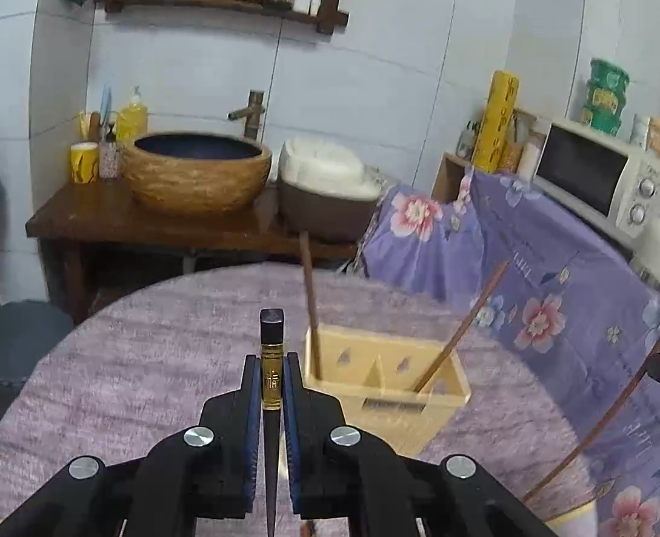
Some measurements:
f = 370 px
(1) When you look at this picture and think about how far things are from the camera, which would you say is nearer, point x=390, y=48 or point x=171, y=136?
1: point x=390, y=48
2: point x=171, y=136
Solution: 2
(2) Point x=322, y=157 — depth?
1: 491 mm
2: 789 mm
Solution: 2
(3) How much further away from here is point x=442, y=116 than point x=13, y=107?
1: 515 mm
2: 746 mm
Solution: 2
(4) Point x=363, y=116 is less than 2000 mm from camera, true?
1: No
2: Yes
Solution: 2
